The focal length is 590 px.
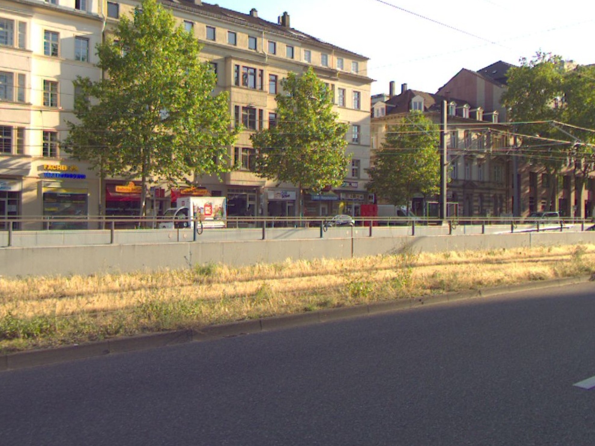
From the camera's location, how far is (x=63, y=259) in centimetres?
1010

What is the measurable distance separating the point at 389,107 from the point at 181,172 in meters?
45.3

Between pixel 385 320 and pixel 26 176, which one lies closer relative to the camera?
pixel 385 320

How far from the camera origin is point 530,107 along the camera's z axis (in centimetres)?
7762

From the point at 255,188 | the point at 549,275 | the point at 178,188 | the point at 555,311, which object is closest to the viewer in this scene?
the point at 555,311

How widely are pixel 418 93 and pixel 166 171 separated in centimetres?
4498

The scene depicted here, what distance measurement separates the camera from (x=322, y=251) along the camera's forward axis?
15.2 meters

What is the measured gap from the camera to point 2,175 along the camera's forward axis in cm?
3632

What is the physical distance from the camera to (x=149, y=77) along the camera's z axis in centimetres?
3372

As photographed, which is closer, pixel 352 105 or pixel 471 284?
pixel 471 284

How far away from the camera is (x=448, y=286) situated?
10.1 metres

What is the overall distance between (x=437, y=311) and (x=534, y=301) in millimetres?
2007

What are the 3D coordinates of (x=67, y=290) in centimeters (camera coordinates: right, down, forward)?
(-353, 102, 869)

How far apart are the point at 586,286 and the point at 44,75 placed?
36553mm

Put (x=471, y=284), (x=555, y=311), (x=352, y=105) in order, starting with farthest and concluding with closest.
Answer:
(x=352, y=105)
(x=471, y=284)
(x=555, y=311)

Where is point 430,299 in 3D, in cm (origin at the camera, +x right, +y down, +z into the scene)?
(188, 108, 919)

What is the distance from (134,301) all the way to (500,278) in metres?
6.75

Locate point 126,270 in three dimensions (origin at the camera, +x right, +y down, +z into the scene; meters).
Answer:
(-3.19, 0.86, 10.72)

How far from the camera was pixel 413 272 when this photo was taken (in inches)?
460

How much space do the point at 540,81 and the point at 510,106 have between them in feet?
13.8

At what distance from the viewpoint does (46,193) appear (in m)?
43.3

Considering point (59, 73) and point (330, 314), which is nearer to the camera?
point (330, 314)

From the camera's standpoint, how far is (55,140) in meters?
39.0
